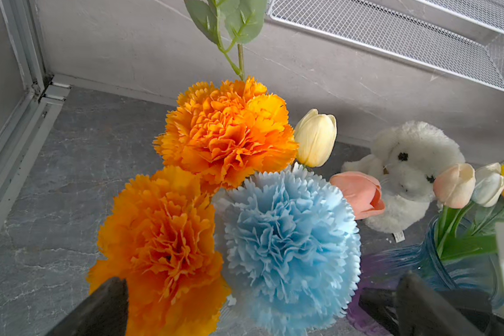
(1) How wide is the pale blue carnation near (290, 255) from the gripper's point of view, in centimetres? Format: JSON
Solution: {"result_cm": 6.2}
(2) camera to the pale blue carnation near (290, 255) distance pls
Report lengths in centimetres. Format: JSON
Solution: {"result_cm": 13.0}
